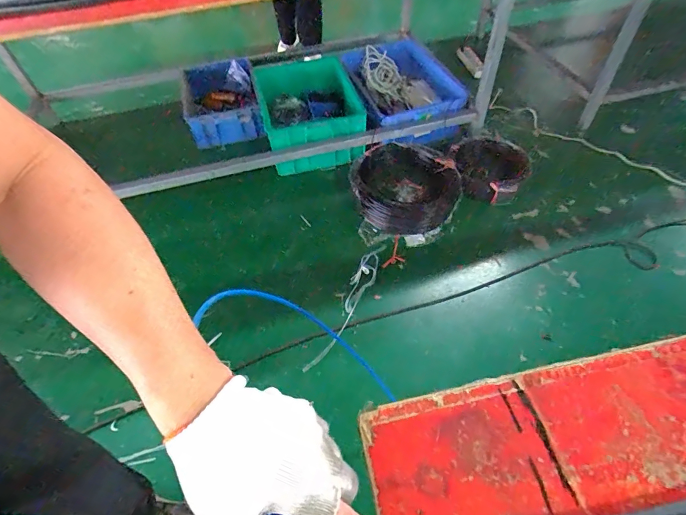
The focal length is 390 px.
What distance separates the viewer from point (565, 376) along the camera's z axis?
0.348 m

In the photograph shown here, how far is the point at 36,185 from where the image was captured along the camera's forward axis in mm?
281

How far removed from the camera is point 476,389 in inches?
13.69

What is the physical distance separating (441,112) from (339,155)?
0.452m

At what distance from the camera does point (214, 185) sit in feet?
5.366

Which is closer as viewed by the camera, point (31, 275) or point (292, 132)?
point (31, 275)

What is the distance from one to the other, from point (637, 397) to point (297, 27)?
100.57 inches

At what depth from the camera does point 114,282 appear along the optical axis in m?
0.286

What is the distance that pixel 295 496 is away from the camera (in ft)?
0.843

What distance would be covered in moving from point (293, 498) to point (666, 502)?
272mm

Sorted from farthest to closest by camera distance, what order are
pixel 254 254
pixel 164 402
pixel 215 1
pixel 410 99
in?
pixel 410 99
pixel 254 254
pixel 215 1
pixel 164 402

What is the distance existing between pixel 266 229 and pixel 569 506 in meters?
1.441

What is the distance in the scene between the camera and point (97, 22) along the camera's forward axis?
41.56 inches

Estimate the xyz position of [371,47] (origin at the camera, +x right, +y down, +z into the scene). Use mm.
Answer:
(133, -997, 1854)

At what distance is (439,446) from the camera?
32.3 centimetres

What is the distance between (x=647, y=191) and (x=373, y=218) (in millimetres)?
938

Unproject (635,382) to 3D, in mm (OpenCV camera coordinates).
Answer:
(254, 108, 339)

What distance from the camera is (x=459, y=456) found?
317 millimetres

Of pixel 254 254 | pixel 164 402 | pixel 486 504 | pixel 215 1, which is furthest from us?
pixel 254 254

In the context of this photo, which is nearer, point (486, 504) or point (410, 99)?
point (486, 504)

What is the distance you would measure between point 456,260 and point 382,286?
0.292 metres

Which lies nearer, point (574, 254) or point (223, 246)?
point (574, 254)

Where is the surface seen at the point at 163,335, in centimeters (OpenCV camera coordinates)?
(-13.2, 5.8, 28.8)
